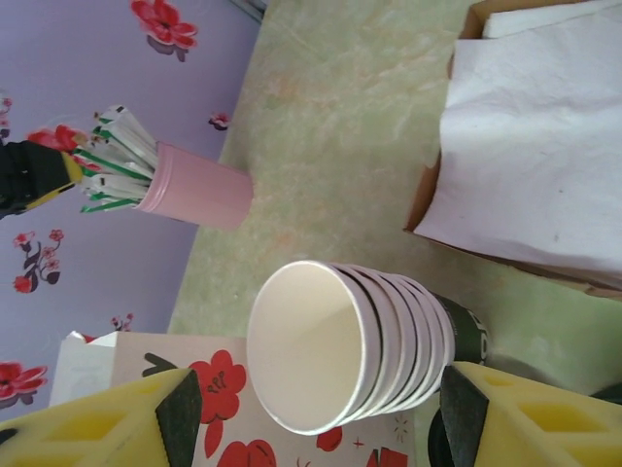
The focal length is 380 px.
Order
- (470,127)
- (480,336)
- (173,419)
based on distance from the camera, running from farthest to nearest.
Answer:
(470,127), (480,336), (173,419)

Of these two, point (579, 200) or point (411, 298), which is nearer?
point (411, 298)

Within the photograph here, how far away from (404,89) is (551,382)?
32.5 centimetres

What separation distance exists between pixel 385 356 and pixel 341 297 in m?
0.073

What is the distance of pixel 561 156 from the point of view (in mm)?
274

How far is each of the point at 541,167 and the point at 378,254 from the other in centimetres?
17.8

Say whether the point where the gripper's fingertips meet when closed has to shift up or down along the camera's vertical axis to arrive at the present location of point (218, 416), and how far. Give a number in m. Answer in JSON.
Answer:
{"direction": "down", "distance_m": 0.068}

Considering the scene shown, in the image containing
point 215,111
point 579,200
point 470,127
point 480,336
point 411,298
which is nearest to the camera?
point 411,298

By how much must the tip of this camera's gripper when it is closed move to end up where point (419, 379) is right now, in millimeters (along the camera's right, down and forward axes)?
(57, 44, 115)

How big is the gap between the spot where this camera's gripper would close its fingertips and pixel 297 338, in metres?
0.154

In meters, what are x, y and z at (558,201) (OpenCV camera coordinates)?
(0.176, -0.023, 0.269)

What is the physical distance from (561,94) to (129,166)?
47.6 cm

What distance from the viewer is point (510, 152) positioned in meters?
0.301

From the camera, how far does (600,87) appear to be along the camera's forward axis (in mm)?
267

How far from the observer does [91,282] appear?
683 millimetres

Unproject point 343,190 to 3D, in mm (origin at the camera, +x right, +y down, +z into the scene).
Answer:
(37, -54, 467)

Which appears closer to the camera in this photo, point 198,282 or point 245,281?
point 245,281

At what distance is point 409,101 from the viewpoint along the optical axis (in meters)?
0.424

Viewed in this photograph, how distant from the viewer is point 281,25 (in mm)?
656

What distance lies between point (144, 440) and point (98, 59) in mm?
713

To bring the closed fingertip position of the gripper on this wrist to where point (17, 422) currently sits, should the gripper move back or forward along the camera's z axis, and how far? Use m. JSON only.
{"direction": "back", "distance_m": 0.027}

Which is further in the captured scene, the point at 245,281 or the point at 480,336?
the point at 245,281

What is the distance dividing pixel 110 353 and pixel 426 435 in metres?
0.273

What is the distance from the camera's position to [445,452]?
0.932 feet

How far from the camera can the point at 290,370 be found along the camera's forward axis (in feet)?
0.758

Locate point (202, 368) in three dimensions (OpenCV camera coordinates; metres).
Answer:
(-0.063, 0.076, 0.214)

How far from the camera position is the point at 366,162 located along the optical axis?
0.450 m
